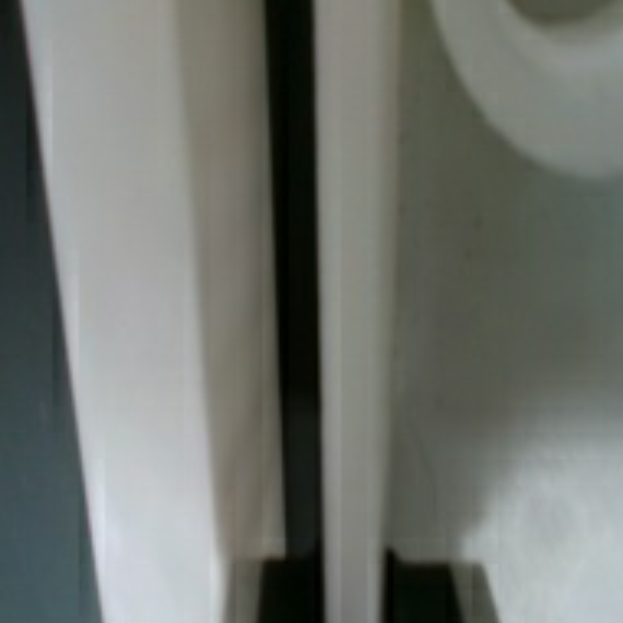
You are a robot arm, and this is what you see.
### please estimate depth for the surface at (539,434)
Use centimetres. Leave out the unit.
9.0

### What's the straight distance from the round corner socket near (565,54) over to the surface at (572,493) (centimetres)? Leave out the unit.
4.3

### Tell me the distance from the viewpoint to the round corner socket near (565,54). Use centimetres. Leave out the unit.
7.4

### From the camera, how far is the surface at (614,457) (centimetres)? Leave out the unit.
8.7

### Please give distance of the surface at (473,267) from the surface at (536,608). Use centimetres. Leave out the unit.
4.0

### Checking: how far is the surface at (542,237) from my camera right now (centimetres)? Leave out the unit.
8.3

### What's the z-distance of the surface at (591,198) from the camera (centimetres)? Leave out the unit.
7.9

